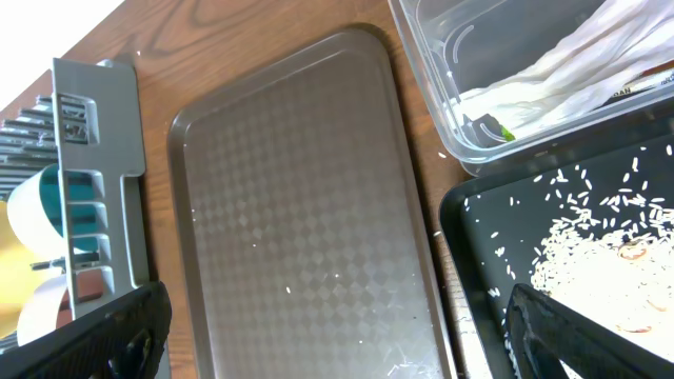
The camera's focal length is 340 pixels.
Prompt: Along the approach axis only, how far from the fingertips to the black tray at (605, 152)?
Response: 14.9 cm ahead.

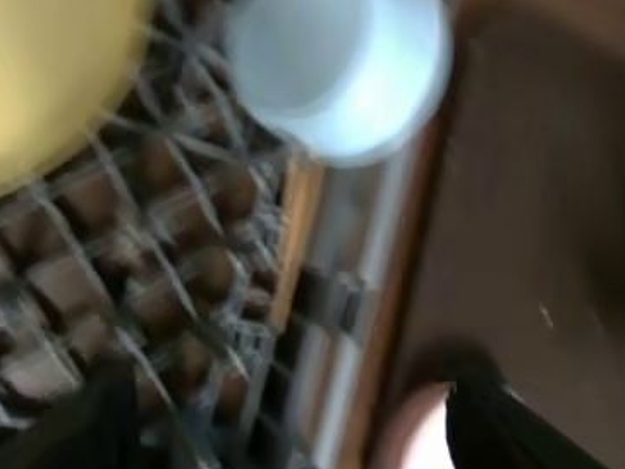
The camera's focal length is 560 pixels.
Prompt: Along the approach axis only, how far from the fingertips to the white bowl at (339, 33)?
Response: 19.9 cm ahead.

